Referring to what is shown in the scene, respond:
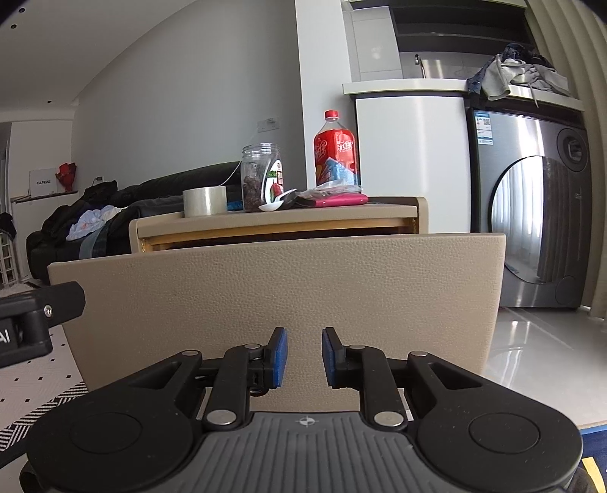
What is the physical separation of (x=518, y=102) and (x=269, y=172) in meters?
1.105

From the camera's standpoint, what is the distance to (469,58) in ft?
3.928

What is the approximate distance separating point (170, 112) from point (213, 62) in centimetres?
62.5

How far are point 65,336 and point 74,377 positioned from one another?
72.4 centimetres

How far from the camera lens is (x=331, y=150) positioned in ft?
1.848

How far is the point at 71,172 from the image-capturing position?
3016 millimetres

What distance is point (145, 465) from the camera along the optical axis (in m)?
0.037

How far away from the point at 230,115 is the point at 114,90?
80.45 inches

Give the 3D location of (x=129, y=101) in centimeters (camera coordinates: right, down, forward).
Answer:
(-194.2, -186.2, 226.1)

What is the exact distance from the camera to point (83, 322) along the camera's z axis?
199 millimetres

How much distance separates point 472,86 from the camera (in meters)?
0.792

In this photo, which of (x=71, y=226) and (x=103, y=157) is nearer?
(x=71, y=226)

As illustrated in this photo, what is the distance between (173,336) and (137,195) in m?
2.378

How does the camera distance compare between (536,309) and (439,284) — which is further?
(536,309)

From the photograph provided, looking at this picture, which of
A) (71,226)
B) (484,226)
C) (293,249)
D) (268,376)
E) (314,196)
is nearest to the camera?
(268,376)

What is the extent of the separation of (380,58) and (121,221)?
5.194 ft

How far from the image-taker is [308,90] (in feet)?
3.937

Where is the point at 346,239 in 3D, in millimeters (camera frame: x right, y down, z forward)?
(28, -20, 186)

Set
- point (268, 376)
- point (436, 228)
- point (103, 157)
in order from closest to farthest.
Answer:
point (268, 376) < point (436, 228) < point (103, 157)

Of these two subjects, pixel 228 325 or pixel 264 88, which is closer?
pixel 228 325

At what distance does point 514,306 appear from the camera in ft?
3.117

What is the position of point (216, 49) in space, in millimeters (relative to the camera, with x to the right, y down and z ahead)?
(-745, -1859, 1759)

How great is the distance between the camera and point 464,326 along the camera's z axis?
202mm
